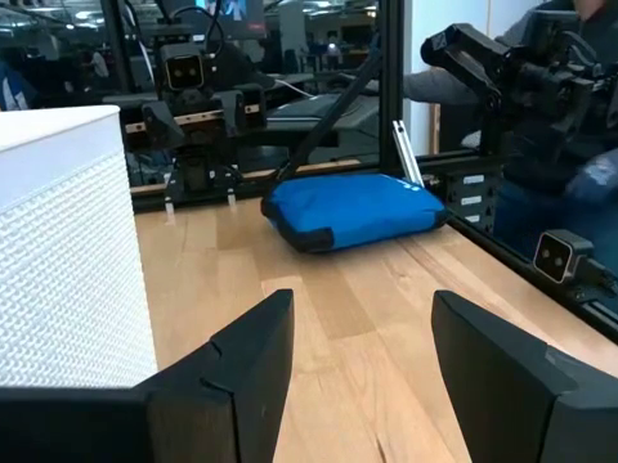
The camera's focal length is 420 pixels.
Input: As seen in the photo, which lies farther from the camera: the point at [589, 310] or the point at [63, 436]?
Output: the point at [589, 310]
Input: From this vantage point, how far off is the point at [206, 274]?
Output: roughly 48.4 centimetres
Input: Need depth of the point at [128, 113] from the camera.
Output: roughly 52.9 centimetres
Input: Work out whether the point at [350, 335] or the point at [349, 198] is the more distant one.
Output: the point at [349, 198]
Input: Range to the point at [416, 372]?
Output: roughly 32.4 centimetres
